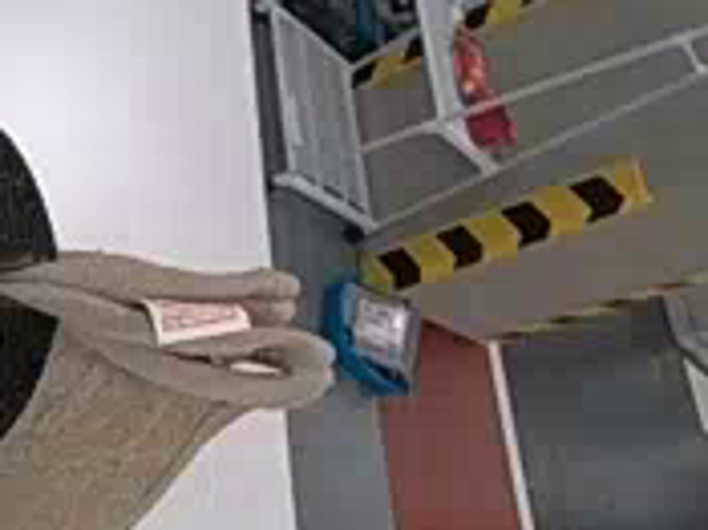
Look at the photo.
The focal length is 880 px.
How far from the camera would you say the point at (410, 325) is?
2.30 meters
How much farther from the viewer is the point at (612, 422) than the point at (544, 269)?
1.83 meters
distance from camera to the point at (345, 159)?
2.43 meters
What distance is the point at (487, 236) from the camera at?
2.30 meters
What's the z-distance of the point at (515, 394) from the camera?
3.30 meters
